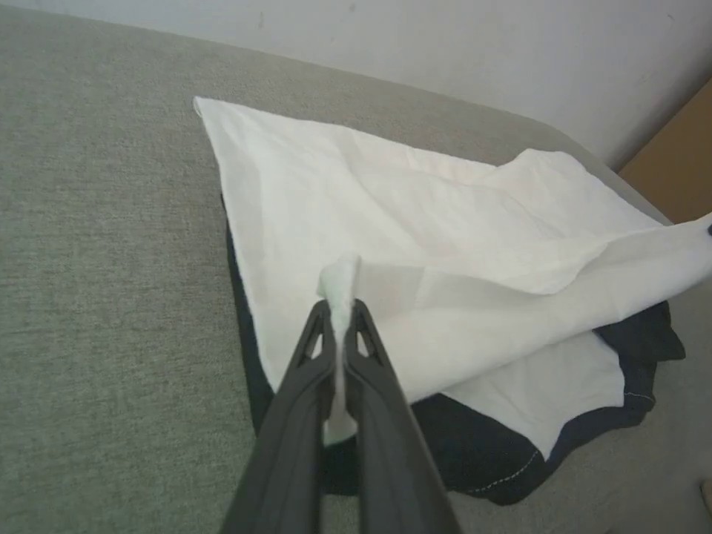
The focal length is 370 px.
Quick one: depth of the spot at 158,449? (Unit: cm) Answer in JSON.
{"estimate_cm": 13.0}
Judging by depth only, is the spot at 546,245 nearer to the viewer than the spot at 580,82? Answer in JSON.
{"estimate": true}
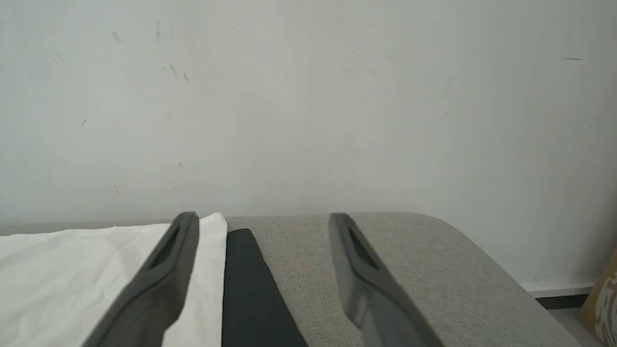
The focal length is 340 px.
Quick one: depth of the spot at 577,165? (Unit: cm) Answer in JSON.
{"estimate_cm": 73.3}
Judging by depth only, is the spot at 247,90 nearer to the viewer than the spot at 381,293? Answer in JSON.
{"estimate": false}
